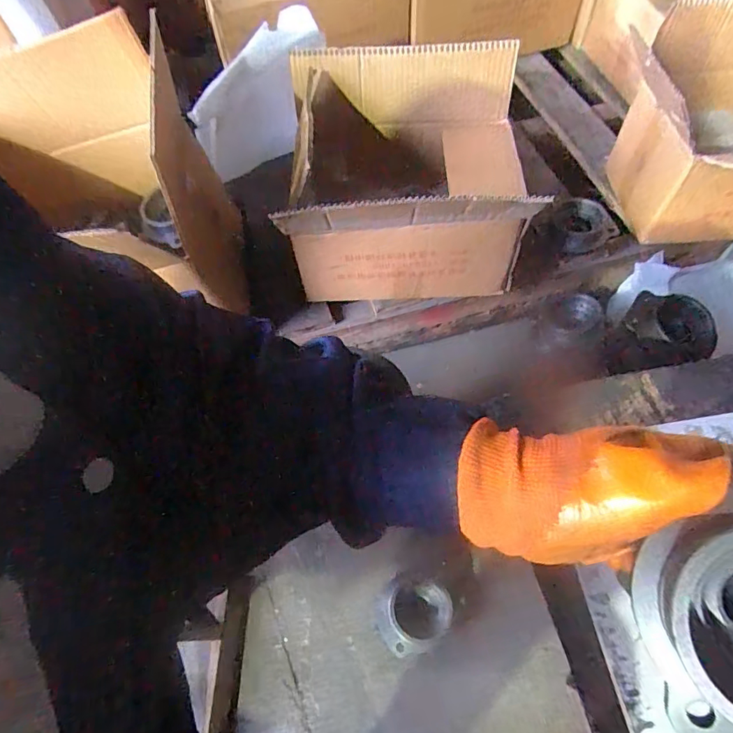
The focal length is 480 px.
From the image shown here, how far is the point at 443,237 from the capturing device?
633mm

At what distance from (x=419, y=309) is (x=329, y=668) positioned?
1.758 feet

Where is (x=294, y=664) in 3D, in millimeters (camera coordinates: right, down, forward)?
(-99, 413, 665)

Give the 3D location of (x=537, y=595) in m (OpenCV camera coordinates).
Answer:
(0.240, 0.321, 0.671)

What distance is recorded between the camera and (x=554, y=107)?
41.59 inches

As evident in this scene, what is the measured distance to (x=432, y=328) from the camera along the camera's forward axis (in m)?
0.832

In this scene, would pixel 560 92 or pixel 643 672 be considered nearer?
pixel 643 672

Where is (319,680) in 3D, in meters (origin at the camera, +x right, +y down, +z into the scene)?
(-0.064, 0.429, 0.657)

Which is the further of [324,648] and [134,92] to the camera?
[324,648]

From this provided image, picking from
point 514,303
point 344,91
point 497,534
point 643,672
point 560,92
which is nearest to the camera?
point 497,534

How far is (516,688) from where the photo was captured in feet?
2.105

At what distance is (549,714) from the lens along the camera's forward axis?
0.622 metres

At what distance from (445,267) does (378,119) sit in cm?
23.6

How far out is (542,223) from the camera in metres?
0.774

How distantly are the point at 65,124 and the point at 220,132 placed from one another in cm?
19.9

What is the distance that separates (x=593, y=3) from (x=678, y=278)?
572mm

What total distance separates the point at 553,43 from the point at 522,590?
1.029 meters

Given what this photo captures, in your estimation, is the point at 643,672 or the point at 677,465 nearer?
the point at 677,465

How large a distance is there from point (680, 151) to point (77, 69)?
0.782 metres

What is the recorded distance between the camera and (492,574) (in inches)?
26.93

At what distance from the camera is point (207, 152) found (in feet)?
2.474

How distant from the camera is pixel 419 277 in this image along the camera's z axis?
0.703 metres

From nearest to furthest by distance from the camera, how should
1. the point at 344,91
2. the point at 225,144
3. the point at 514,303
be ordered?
the point at 344,91
the point at 225,144
the point at 514,303
